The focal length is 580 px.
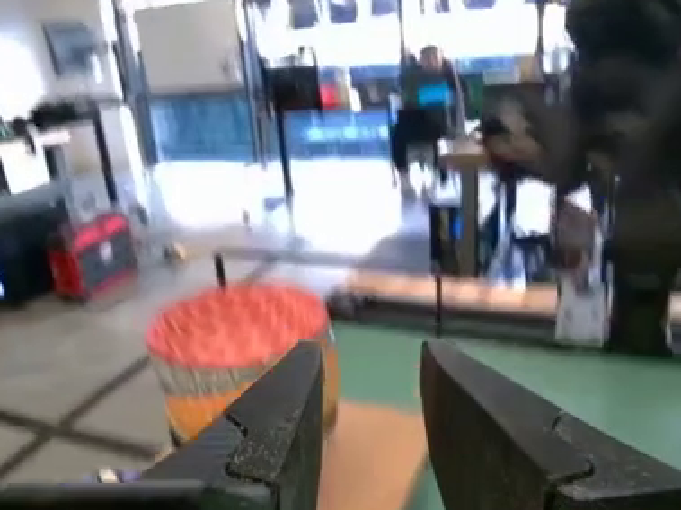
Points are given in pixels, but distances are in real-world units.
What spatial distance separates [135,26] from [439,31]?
2.104m

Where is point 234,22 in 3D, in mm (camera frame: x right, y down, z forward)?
(-696, -1520, 3798)

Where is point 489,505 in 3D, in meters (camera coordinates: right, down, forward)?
(0.019, 0.032, 0.074)

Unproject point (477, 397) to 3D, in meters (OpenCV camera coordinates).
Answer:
(0.019, 0.019, 0.080)

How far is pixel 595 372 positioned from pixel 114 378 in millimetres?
2273

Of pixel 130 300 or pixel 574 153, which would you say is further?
pixel 130 300

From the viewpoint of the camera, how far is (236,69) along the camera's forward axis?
12.763 ft

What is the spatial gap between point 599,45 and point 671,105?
5.2cm

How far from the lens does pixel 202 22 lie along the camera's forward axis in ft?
12.680

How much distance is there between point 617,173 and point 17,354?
303.4 centimetres

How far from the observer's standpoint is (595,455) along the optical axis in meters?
0.064

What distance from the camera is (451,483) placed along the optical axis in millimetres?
88

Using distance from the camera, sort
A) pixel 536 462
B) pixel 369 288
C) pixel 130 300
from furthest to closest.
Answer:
pixel 130 300, pixel 369 288, pixel 536 462

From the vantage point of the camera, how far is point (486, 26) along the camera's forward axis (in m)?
3.386

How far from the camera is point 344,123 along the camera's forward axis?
3.820 metres

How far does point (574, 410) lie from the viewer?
58.2cm

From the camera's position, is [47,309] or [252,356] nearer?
[252,356]

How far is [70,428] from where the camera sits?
213.0 centimetres

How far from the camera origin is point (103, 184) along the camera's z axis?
3.915 metres

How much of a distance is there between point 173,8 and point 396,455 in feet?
13.338

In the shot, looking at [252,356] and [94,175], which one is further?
[94,175]

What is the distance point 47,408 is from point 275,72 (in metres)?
2.478

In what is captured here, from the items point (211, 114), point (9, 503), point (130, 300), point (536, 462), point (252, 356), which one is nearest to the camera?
point (9, 503)
